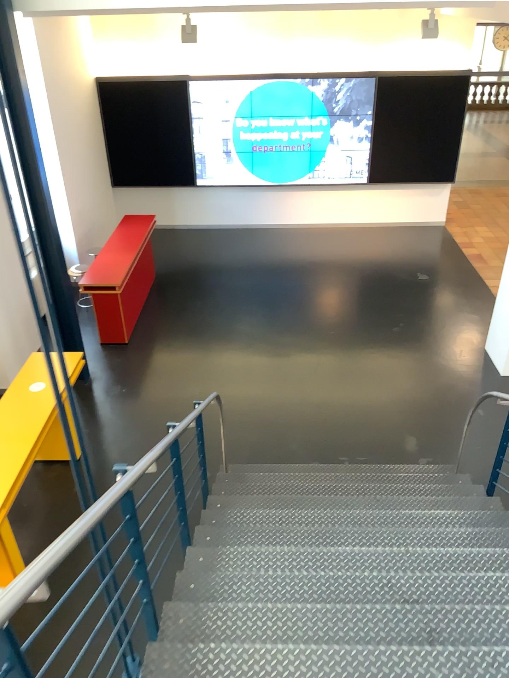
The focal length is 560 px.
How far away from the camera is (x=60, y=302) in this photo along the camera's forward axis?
1571 millimetres

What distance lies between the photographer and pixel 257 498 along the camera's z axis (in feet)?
13.8

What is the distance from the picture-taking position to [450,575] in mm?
2887

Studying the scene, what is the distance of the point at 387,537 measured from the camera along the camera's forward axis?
3393mm

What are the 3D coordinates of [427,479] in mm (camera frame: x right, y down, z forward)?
(1420, 1211, 4625)

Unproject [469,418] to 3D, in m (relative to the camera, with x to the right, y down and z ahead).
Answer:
(1.78, 0.72, 4.66)

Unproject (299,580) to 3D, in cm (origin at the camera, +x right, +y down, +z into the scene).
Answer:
(23, 125, 284)

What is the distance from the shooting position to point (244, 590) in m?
2.72

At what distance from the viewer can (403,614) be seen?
2.50 meters

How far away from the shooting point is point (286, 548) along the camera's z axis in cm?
325

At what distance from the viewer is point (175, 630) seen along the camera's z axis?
7.65ft

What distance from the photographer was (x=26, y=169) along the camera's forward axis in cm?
140

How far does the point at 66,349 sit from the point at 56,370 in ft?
0.25

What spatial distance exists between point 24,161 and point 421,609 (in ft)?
7.95
